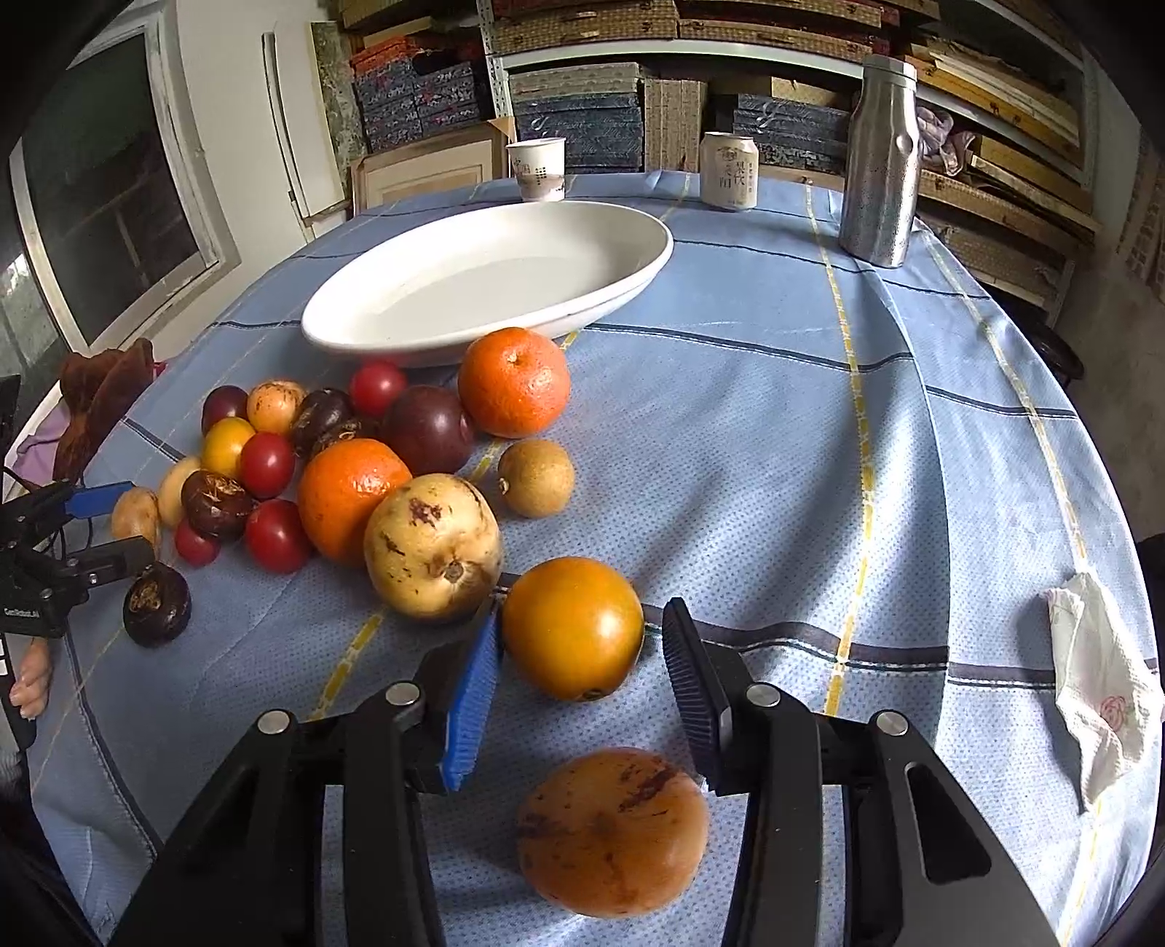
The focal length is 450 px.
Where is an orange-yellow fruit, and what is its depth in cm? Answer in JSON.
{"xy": [572, 627], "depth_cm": 10.3}
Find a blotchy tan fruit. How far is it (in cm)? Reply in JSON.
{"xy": [434, 547], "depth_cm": 11.4}
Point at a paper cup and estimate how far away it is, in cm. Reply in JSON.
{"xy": [536, 168], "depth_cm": 42.4}
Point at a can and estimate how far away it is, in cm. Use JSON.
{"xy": [729, 172], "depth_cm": 36.2}
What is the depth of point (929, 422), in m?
0.16
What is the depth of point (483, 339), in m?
0.17
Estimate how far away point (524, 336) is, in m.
0.17
